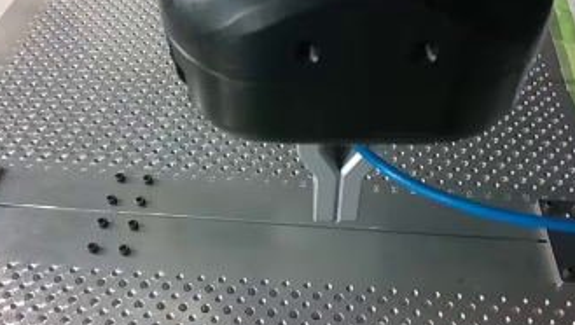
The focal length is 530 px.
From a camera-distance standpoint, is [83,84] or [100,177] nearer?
[100,177]

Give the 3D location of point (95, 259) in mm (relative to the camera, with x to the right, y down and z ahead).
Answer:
(-183, 93, 508)

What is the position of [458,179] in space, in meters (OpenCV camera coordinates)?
(0.189, 0.018, 0.582)

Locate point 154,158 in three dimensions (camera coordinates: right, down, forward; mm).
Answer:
(-149, -5, 600)

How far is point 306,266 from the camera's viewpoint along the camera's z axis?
0.505 m

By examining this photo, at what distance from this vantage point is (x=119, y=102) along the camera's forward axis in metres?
0.662

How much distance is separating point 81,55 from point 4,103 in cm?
12.0

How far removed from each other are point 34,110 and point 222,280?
33.6 centimetres

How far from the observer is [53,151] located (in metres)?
0.605

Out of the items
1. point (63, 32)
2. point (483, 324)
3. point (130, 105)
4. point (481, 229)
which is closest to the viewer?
point (483, 324)

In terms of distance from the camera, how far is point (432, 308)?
1.562 ft

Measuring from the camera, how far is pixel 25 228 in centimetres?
53.3

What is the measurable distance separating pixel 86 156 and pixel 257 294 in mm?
262

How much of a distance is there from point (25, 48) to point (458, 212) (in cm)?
59.9

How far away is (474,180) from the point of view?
1.906 ft

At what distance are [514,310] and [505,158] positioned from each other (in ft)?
0.639

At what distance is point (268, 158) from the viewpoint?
1.973 ft

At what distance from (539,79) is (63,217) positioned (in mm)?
603

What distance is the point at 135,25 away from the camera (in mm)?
775

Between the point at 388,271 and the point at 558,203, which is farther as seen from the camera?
the point at 558,203

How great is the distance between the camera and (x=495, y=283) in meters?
0.494

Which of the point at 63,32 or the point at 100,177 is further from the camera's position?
the point at 63,32

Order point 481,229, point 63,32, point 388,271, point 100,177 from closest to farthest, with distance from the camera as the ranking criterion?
1. point 388,271
2. point 481,229
3. point 100,177
4. point 63,32
